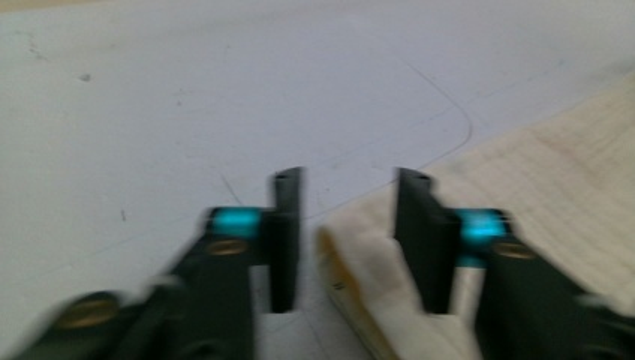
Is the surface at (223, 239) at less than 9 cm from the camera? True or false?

True.

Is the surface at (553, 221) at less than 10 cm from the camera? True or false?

False.

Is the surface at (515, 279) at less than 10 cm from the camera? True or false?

True.

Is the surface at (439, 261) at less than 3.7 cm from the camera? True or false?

False.

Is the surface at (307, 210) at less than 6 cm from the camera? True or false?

False.

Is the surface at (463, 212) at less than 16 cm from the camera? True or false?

True.

